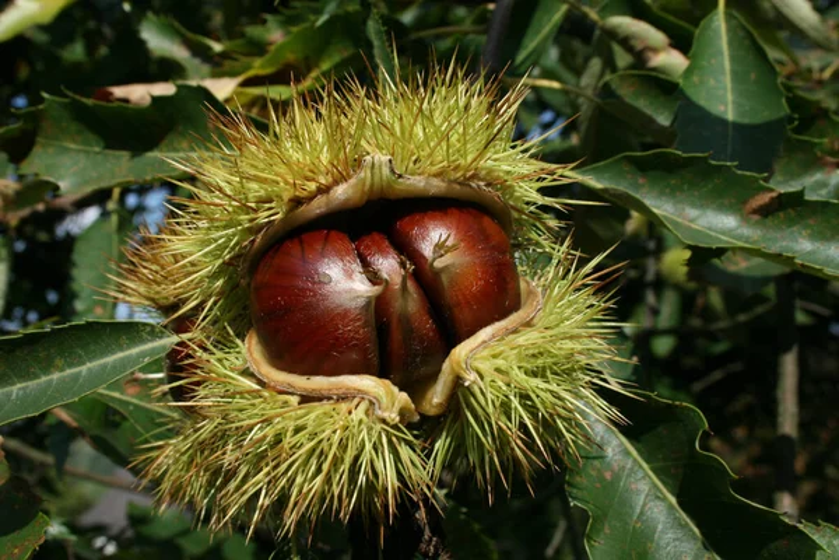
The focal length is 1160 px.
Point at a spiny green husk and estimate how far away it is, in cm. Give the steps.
Pixel: (343, 437)
Edge pixels: (192, 504), (523, 93)
Size in pixels = √((523 - 192)² + (504 - 93)²) = 528 px
Real size ≈ 10.0 cm
Depth = focal length · real size / size in pixels = 1160 · 10.0 / 528 = 22.0 cm
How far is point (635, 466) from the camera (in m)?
0.241
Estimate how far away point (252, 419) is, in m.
0.211
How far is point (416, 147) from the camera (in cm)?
22.0
